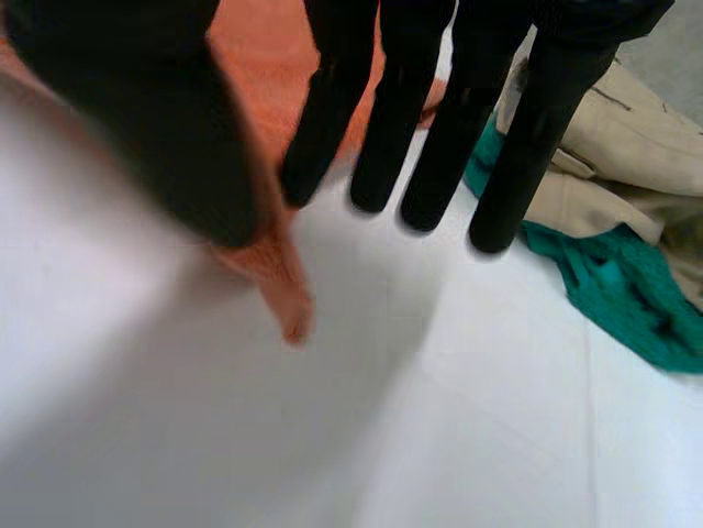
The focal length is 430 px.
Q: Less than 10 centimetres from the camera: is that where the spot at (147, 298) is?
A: no
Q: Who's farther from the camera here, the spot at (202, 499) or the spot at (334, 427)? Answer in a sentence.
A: Out of the spot at (202, 499) and the spot at (334, 427), the one further from the camera is the spot at (334, 427).
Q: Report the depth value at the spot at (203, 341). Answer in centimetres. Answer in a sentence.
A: Along the camera's viewing axis, the spot at (203, 341) is 16 centimetres out.
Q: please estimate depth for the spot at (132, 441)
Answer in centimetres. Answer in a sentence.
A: In camera coordinates, the spot at (132, 441) has a depth of 13 centimetres.
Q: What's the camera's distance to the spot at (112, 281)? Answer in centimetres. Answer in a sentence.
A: The camera's distance to the spot at (112, 281) comes out to 16 centimetres.
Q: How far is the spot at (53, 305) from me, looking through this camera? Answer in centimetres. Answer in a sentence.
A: Relative to the camera, the spot at (53, 305) sits at a depth of 15 centimetres.
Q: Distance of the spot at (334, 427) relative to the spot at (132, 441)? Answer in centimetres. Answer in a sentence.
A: In the real scene, the spot at (132, 441) and the spot at (334, 427) are separated by 7 centimetres, point to point.
